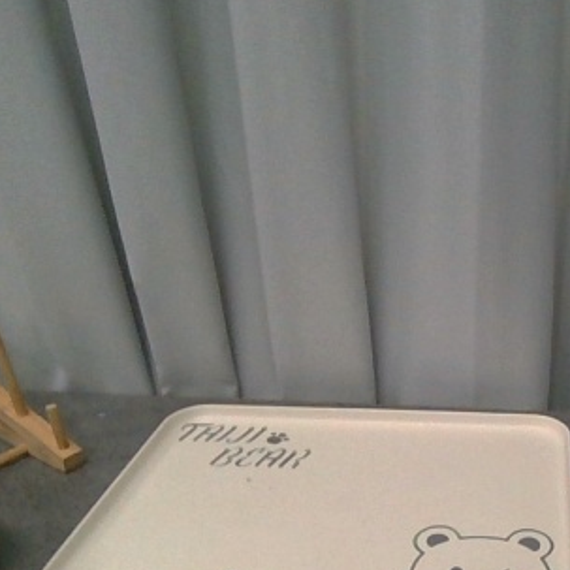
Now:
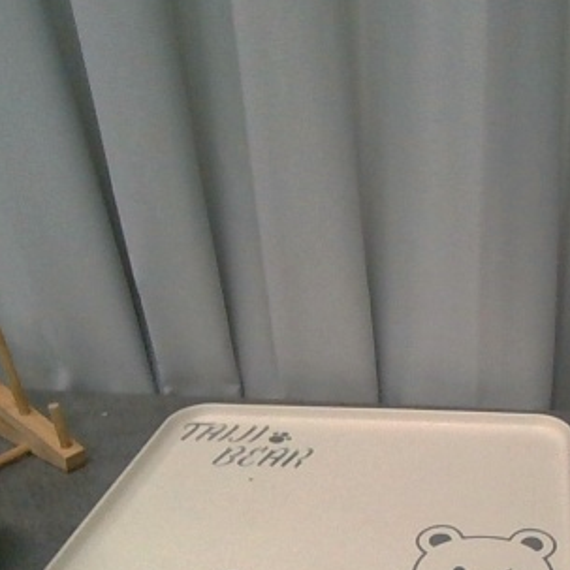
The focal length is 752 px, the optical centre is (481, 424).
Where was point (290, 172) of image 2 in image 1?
[287, 173]
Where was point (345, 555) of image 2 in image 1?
[342, 556]
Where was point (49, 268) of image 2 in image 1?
[47, 269]
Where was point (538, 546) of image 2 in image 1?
[536, 546]
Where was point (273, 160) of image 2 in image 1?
[270, 161]
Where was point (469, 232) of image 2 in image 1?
[466, 233]
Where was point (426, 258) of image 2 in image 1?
[423, 259]
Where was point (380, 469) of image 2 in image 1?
[378, 469]
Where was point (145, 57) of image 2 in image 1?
[143, 58]
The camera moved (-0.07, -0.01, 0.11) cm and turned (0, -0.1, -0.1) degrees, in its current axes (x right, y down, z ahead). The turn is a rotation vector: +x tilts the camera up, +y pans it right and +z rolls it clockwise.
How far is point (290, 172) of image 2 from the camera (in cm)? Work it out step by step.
Match in image 1: (287, 173)
Lens distortion: small
With the camera's turn undone = (287, 173) rotated by (0, 0.1, 0.1) degrees = (289, 173)
Parallax in x = 289 - 290 = -1 px, too small to triangulate
Estimated depth ~ 64.4 cm
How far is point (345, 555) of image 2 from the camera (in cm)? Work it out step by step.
Match in image 1: (342, 556)
Lens distortion: small
With the camera's turn undone = (342, 556) rotated by (0, 0.1, 0.1) degrees = (343, 556)
Parallax in x = 343 - 345 = -2 px, too small to triangulate
Estimated depth ~ 56.5 cm
